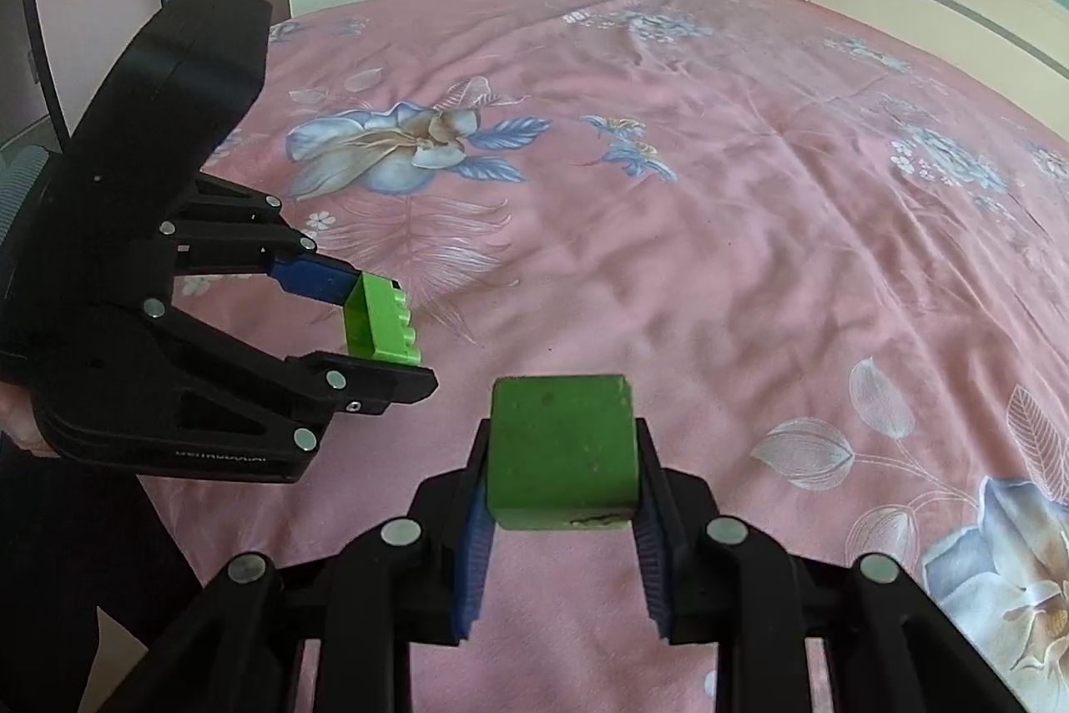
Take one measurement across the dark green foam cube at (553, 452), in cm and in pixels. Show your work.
Actual size ≈ 2.9 cm
Edges: (488, 454), (636, 451)
Apparent size = √((636 − 488)² + (454 − 451)²) = 148 px
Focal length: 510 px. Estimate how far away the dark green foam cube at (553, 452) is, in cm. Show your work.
Distance from the camera = focal length × actual size / apparent size = 510 × 2.9 / 148 = 10.0 cm
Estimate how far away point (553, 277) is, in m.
0.318
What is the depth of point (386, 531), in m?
0.077
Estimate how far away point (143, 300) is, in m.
0.108
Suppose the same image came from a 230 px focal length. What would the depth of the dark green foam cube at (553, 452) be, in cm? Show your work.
Distance from the camera = focal length × actual size / apparent size = 230 × 2.9 / 148 = 4.5 cm
